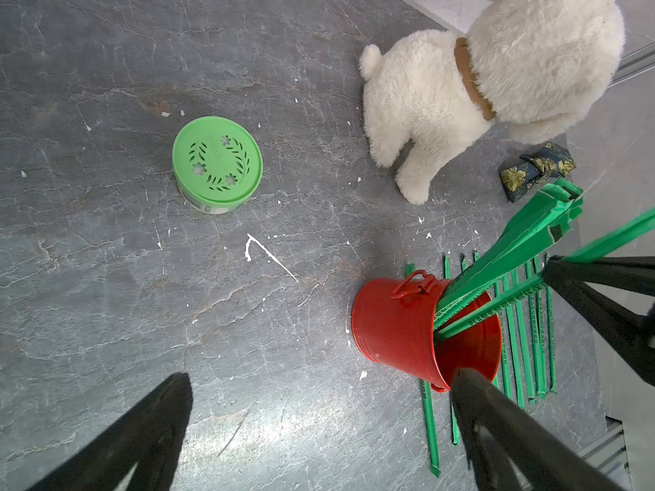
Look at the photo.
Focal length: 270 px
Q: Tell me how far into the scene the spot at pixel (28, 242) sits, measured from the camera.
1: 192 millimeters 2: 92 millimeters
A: 1
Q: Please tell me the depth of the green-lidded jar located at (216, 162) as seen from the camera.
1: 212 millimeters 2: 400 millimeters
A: 1
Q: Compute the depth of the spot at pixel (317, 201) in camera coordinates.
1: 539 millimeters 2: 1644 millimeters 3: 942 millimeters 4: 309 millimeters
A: 4
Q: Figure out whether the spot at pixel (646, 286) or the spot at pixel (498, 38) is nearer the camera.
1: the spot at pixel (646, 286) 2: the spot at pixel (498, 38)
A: 1
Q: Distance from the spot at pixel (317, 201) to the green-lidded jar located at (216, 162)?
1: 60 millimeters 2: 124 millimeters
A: 2
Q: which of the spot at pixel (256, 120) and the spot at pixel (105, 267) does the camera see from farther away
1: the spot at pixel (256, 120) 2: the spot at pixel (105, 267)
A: 1
